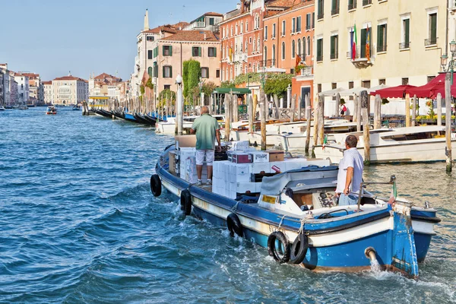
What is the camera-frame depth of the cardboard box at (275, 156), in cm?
1084.4
